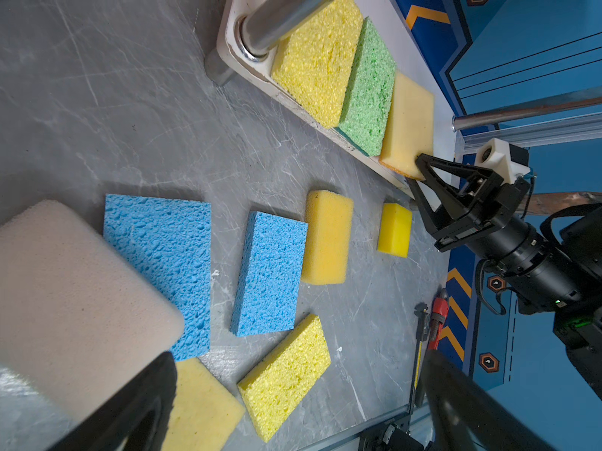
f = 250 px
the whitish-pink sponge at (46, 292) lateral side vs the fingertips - Left
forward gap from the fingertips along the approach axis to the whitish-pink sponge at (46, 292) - 50 millimetres
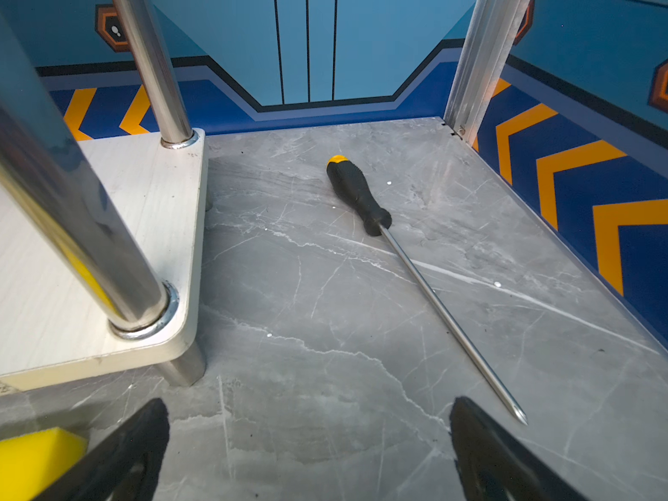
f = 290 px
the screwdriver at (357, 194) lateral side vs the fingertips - Right
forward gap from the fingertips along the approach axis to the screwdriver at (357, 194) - 193 millimetres
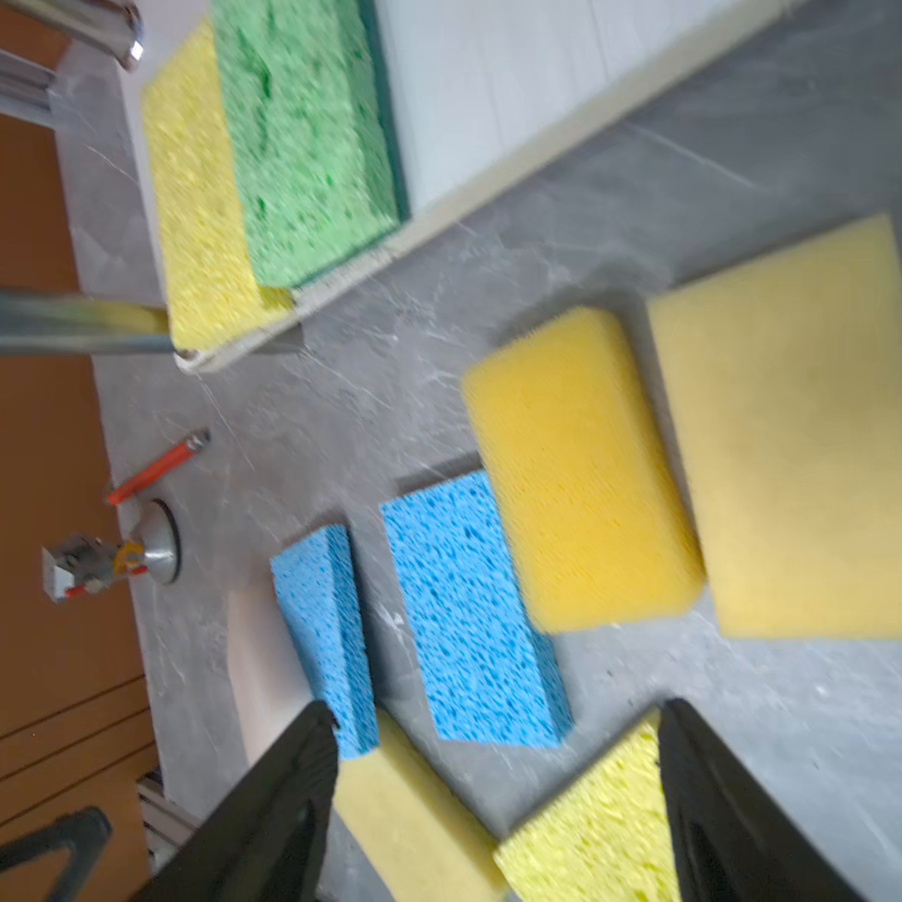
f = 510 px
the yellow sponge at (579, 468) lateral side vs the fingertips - Right
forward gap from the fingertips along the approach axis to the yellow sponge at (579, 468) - 107 millimetres
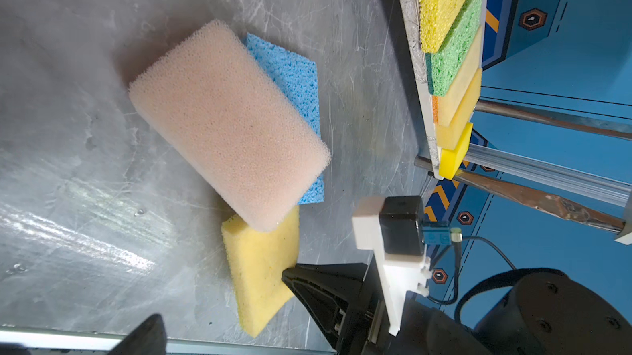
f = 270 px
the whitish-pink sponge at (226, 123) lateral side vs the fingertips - Left
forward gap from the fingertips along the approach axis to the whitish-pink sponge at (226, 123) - 92 millimetres
